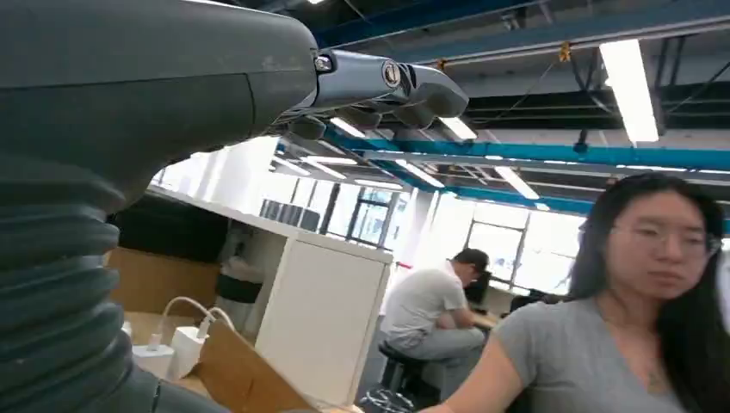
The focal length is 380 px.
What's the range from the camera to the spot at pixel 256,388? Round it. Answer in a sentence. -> The z-distance from the camera to the spot at pixel 256,388 is 0.30 m.
